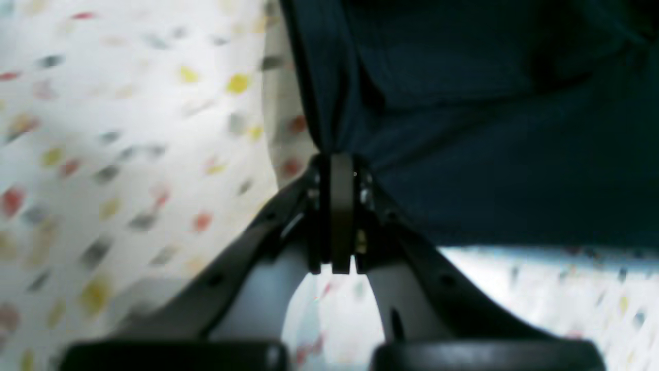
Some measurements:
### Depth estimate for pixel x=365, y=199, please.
About 9.3cm.

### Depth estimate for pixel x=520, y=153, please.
About 15.6cm.

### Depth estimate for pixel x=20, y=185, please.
About 12.8cm.

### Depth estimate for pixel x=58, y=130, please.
About 13.3cm.

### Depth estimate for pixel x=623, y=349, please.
About 16.5cm.

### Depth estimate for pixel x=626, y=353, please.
About 16.5cm.

